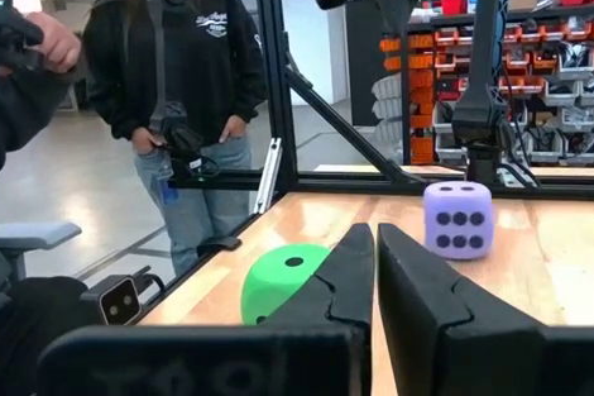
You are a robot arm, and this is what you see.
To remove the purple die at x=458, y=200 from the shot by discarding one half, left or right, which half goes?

right

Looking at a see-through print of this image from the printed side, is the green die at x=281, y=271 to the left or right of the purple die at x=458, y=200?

left

